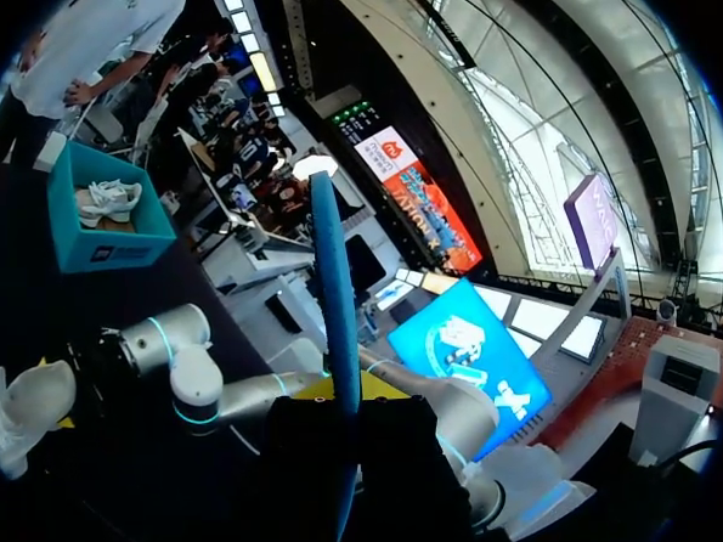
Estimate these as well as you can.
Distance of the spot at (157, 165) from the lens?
~2.04 m
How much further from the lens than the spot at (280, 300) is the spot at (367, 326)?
~2.77 m
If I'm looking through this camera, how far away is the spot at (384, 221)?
~7.12 m
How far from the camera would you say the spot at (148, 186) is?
~0.59 m
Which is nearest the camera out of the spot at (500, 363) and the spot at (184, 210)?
the spot at (500, 363)
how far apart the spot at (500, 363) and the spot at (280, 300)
~2.74 m
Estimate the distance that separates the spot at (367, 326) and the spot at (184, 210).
~4.73 m
